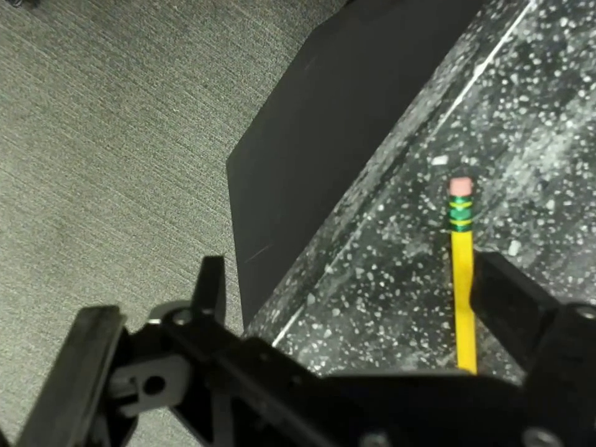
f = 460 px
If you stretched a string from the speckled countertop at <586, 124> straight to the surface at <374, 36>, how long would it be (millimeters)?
287 millimeters

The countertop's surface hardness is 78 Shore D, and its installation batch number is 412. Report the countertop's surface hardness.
The countertop's surface hardness is 78 Shore D.

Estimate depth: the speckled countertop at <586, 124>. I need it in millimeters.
169 millimeters

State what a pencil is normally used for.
It is used for writing or drawing.

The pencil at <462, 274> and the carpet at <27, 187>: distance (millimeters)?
1009 millimeters

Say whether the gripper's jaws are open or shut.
The gripper's jaws are open.

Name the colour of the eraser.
Pink

